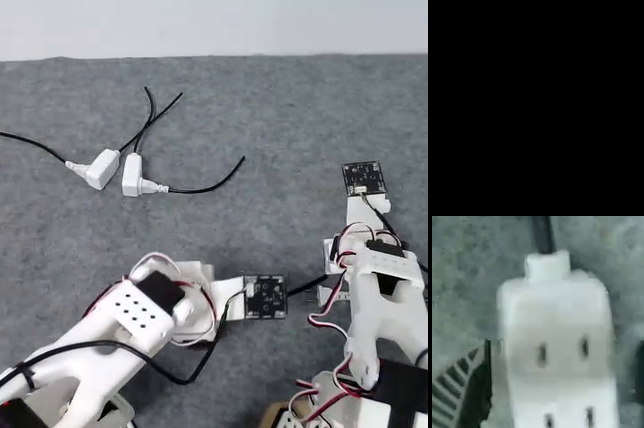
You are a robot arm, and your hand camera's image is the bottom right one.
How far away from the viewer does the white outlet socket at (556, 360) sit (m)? 0.125 metres
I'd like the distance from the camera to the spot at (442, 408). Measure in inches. 3.9 inches
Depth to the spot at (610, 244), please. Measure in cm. 12.7 centimetres
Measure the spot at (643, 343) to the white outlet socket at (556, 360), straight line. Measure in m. 0.028 metres
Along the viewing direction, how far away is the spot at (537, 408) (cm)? 12.9 centimetres
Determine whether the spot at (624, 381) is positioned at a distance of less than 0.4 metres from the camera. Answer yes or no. yes
